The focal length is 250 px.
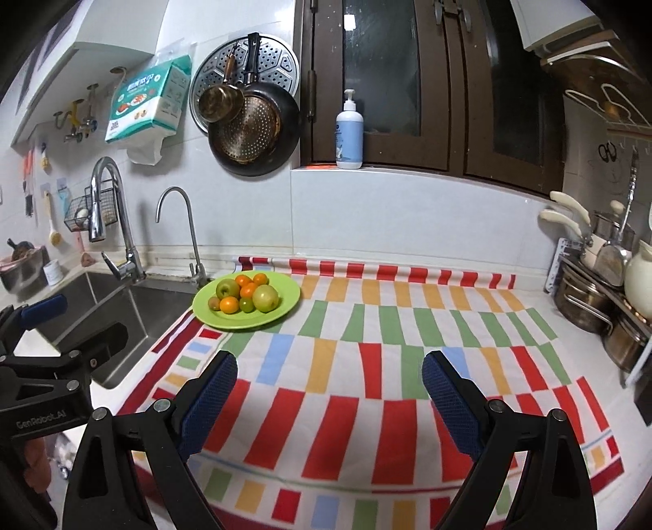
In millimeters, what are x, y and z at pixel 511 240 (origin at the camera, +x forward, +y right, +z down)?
(509, 461, -101)

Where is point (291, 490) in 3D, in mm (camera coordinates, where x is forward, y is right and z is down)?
(180, -38, 205)

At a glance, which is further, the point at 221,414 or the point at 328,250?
the point at 328,250

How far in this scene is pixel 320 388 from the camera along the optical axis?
30.6 cm

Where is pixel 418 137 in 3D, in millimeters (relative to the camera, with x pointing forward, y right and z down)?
(504, 212, -343)

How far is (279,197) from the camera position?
21.75 inches

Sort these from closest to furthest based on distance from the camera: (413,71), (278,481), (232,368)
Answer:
(232,368)
(278,481)
(413,71)

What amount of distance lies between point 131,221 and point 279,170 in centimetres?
56.6

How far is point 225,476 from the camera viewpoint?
184 millimetres

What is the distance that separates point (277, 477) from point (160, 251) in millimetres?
733

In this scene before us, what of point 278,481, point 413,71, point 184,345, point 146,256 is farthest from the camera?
point 146,256

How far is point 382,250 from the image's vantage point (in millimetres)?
578

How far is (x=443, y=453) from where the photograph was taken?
208 millimetres

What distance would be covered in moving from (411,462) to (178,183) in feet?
2.516

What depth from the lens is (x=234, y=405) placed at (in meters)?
0.272

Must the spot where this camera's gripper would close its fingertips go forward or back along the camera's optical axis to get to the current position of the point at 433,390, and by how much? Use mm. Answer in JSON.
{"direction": "back", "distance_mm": 34}

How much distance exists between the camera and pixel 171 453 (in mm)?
46

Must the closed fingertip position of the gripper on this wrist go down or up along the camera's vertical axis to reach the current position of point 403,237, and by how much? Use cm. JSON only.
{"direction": "up", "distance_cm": 13.5}

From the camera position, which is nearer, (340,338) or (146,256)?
(340,338)

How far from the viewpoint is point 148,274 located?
628mm

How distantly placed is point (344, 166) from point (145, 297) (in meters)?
0.623

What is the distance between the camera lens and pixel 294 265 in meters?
0.596

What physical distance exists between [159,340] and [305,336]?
0.880 feet

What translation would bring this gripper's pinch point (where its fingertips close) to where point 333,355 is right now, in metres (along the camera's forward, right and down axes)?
(0.235, 0.005, 0.075)

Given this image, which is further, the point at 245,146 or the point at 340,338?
the point at 245,146

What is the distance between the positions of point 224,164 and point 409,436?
0.618 meters

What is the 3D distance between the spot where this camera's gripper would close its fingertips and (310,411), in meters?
0.189
